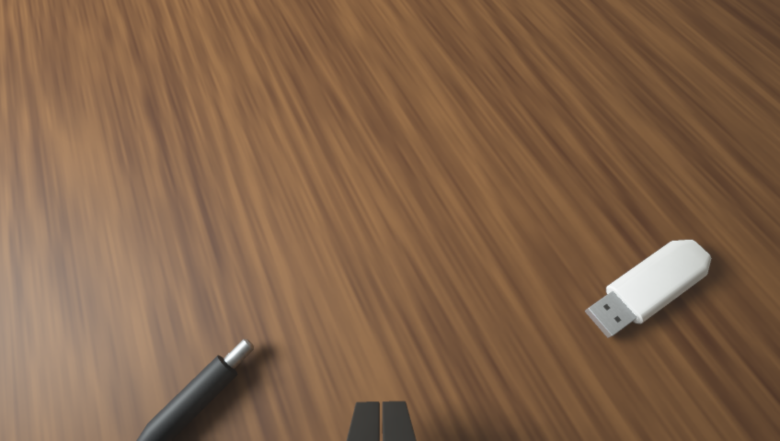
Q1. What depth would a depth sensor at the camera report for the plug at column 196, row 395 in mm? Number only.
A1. 153

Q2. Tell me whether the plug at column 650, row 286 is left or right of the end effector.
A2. right

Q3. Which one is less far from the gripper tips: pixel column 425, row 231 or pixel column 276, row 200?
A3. pixel column 425, row 231

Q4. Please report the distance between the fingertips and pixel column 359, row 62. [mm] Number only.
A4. 173

